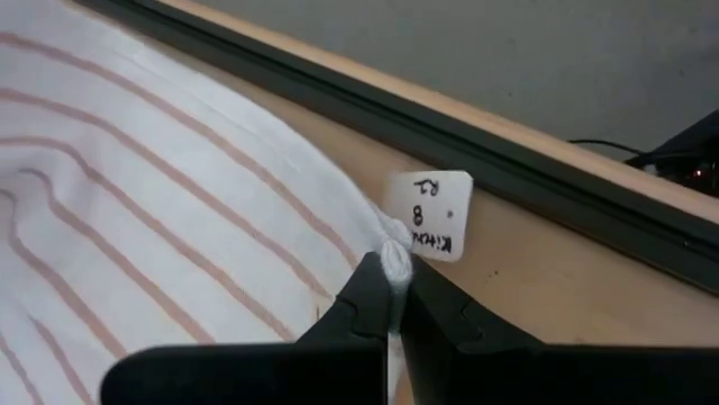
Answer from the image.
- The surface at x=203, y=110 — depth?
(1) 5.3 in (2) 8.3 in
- (2) 8.3 in
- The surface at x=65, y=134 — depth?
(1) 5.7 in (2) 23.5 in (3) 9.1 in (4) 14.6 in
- (3) 9.1 in
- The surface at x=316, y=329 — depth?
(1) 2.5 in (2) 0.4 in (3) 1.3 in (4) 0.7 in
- (1) 2.5 in
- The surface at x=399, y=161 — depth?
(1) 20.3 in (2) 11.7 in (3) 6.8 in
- (3) 6.8 in
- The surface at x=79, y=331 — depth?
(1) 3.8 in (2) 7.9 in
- (2) 7.9 in
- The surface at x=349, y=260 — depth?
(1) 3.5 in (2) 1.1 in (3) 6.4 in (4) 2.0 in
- (3) 6.4 in
